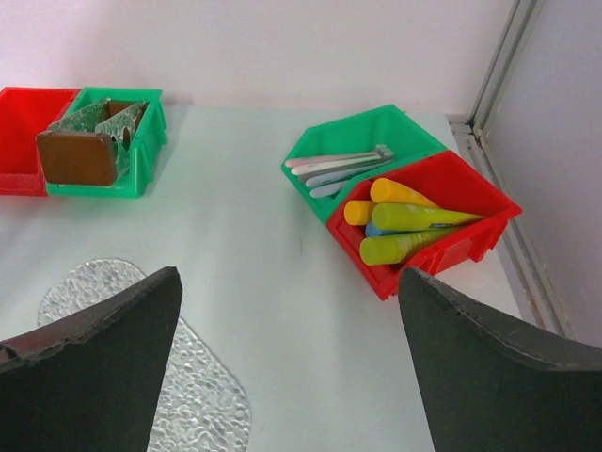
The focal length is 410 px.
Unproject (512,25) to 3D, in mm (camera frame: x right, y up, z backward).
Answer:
(319, 303, -618)

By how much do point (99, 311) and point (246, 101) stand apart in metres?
0.672

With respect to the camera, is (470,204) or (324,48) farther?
(324,48)

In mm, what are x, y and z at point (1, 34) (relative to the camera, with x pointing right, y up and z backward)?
(-488, 312, -638)

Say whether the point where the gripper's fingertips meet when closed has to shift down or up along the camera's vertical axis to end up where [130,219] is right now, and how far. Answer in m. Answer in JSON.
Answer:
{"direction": "up", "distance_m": 0.026}

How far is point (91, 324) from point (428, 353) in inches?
3.60

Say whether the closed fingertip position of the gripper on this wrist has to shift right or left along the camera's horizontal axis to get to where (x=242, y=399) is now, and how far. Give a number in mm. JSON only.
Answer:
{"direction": "left", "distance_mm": 51}

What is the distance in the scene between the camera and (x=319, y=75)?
68.8 cm

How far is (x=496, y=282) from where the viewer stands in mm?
477

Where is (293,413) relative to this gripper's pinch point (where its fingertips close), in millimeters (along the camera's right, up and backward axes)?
(-2, -155, -222)

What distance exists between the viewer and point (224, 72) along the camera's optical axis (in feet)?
2.246

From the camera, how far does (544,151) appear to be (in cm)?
56.4

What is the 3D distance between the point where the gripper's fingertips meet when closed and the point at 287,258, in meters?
0.343

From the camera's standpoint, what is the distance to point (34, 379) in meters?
0.064

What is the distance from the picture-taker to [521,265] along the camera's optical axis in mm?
519

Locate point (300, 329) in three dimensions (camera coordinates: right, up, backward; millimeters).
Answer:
(-1, -109, -429)

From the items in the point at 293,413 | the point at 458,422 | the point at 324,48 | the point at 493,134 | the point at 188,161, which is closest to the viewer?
the point at 458,422

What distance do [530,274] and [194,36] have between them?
59.9cm

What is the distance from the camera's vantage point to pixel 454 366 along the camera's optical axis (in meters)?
0.101

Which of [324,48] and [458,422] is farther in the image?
[324,48]

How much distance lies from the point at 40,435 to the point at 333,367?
1.178 ft

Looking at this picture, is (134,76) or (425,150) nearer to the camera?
(425,150)

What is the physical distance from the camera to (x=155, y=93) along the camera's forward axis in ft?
1.952

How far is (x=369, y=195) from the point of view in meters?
0.471

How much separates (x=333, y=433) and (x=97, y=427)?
0.319 m

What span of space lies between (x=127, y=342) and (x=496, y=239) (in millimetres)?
445

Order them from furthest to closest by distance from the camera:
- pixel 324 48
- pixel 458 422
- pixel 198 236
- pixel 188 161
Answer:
pixel 324 48 → pixel 188 161 → pixel 198 236 → pixel 458 422
